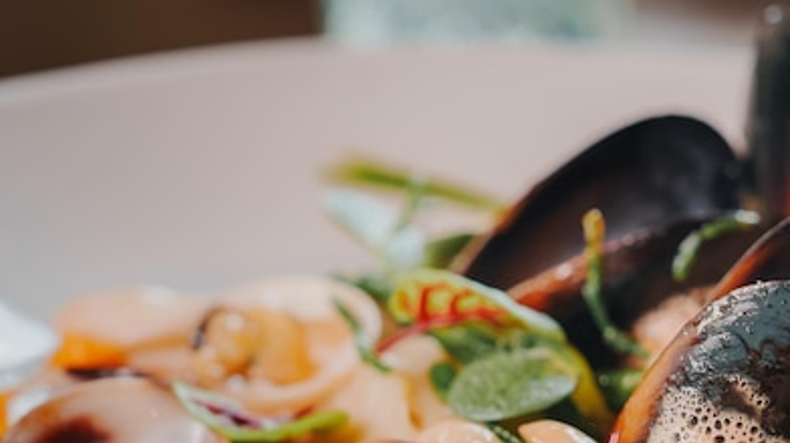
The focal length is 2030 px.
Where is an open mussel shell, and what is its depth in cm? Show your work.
Position in the image: (613, 188)
Edges: (454, 266), (728, 145)
Size in the image = sqrt((728 - 454)^2 + (266 - 145)^2) = 300 px
Real size: about 5.3 cm
Distance from the camera = focal length * real size / size in the image = 2030 * 5.3 / 300 = 35.9 cm
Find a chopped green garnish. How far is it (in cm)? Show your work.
Position in the image: (248, 421)
Edges: (178, 399), (343, 425)
Size in the image = sqrt((343 - 178)^2 + (425 - 399)^2) = 167 px
Real size: about 2.8 cm
Distance from the camera = focal length * real size / size in the image = 2030 * 2.8 / 167 = 34.0 cm
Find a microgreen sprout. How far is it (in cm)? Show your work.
Position in the image: (595, 288)
Edges: (583, 216), (619, 353)
Size in the image = sqrt((619 - 583)^2 + (353 - 216)^2) = 142 px
Real size: about 2.4 cm
Distance from the camera = focal length * real size / size in the image = 2030 * 2.4 / 142 = 34.3 cm
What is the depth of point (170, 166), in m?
0.443
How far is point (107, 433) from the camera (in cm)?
32.0
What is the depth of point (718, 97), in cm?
46.9
